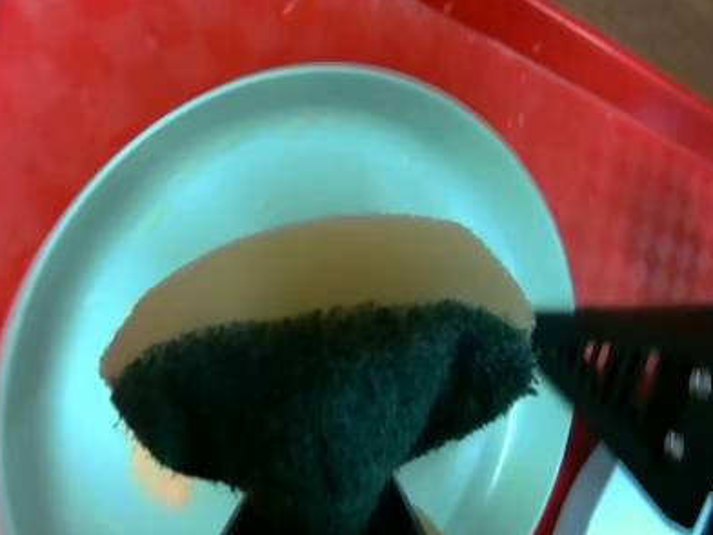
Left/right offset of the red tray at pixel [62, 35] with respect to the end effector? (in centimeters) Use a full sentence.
Centering the tool tip on the red tray calls for a sideways translation of 6.4 cm left.
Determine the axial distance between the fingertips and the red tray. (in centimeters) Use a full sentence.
Looking down the gripper's axis, the fingertips are behind the red tray by 8.3 cm.
